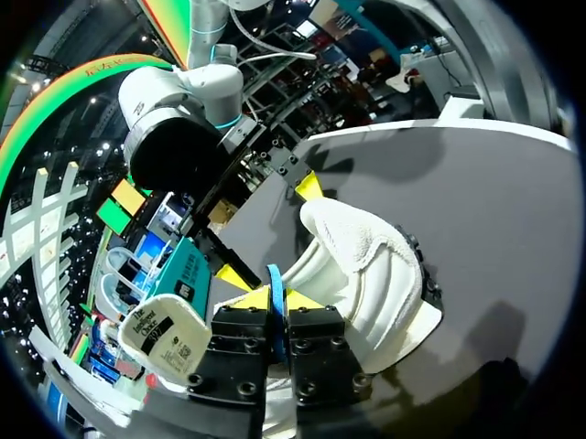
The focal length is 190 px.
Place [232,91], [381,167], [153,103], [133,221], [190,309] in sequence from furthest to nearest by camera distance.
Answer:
[133,221], [381,167], [232,91], [153,103], [190,309]

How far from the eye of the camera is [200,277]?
0.53 meters

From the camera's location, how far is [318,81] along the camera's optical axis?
1928mm

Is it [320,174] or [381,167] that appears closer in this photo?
[381,167]

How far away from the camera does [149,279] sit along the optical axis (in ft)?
13.16

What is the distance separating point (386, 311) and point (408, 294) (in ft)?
0.06

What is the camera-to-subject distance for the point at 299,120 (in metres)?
2.19

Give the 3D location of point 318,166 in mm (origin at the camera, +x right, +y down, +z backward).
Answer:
(87, -134, -499)

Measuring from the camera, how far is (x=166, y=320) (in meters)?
0.10

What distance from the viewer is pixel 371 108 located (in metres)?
2.33

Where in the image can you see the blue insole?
(276, 321)

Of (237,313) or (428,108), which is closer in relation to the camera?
(237,313)

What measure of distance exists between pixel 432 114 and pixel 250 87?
195.1cm

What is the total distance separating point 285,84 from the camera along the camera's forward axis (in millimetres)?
1918

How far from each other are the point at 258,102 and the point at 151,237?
181.14 inches

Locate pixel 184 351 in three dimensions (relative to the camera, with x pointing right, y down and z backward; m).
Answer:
(-0.074, 0.099, -0.103)

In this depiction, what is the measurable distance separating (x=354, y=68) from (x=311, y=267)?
15.386 ft

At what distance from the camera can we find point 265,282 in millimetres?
326
